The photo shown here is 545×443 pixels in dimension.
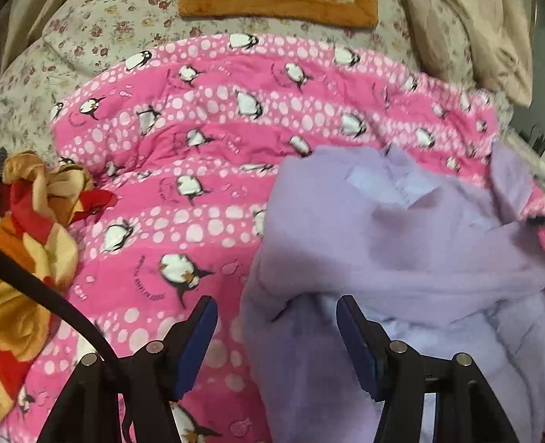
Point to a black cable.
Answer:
[24,276]

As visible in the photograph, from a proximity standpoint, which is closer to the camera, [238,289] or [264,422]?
[264,422]

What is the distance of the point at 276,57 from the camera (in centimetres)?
34.4

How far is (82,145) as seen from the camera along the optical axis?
28.2 centimetres

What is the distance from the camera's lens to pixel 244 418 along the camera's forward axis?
0.116m

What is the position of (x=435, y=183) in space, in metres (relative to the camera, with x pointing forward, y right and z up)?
(0.327, 0.267, 0.067)

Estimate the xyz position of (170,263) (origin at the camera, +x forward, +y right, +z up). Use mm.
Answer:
(207, -96, -38)

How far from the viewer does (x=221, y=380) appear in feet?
0.441

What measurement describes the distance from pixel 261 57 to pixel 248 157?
0.601ft

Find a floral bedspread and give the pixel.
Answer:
(95, 31)

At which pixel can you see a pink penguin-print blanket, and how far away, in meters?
[199,132], 0.356 meters

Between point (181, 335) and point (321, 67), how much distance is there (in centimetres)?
44.0

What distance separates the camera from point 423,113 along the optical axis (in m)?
0.404

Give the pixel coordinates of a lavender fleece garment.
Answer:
(401, 248)

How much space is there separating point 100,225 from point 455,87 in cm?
72.8

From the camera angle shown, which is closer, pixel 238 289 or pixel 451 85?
pixel 238 289

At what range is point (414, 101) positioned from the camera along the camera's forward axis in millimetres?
399

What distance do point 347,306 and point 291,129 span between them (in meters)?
0.337

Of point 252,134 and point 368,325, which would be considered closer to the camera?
point 368,325

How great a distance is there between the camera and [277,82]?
353mm

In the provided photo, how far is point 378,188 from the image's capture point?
0.943ft
